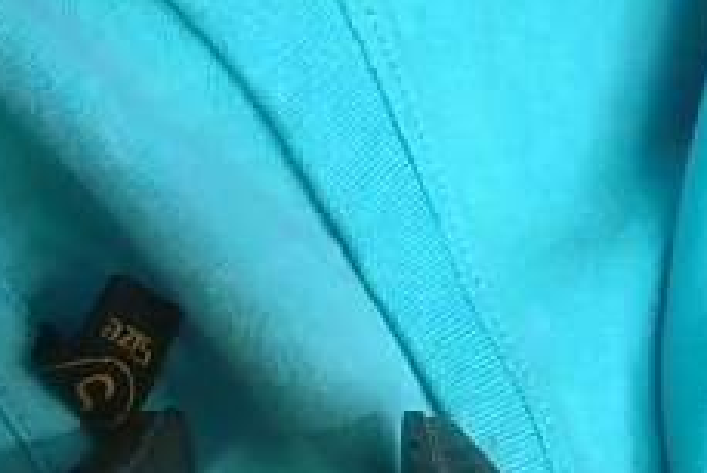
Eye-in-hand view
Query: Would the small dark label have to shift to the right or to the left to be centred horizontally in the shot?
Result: right
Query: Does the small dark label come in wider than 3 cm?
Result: no
